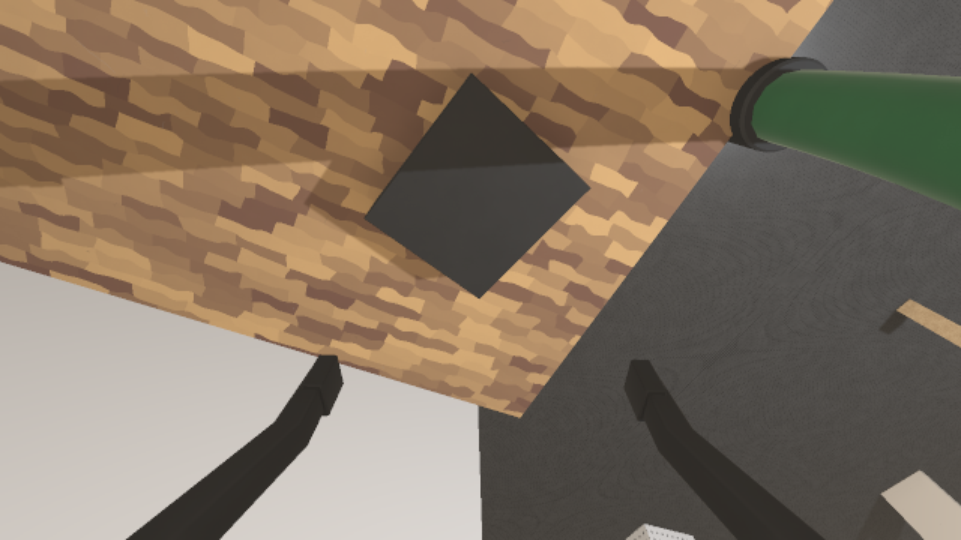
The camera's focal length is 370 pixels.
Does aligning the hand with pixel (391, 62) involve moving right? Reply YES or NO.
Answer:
NO
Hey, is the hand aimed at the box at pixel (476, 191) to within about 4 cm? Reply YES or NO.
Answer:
YES
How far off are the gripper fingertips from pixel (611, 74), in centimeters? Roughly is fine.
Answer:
Estimated at 37 cm.
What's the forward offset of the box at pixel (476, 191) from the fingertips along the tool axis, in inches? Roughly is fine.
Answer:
It's 10 in.
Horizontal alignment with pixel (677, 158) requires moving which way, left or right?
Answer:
Should be right.
